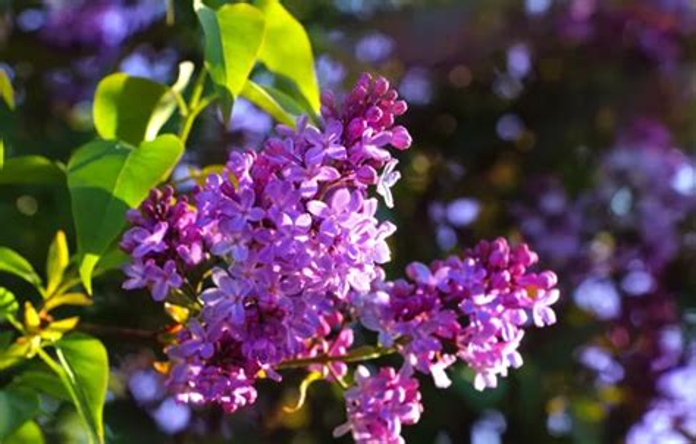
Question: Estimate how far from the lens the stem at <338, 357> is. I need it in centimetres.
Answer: 65.3 centimetres

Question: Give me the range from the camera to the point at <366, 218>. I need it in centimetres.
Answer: 59.7 centimetres

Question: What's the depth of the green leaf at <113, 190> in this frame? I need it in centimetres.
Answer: 61.4 centimetres

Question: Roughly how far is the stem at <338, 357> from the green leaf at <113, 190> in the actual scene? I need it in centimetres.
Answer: 8.6 centimetres

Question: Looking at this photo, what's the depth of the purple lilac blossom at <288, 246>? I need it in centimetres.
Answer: 58.7 centimetres

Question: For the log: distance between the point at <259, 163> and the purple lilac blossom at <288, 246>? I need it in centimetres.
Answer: 2.9 centimetres

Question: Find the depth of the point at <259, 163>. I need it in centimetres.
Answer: 60.4 centimetres

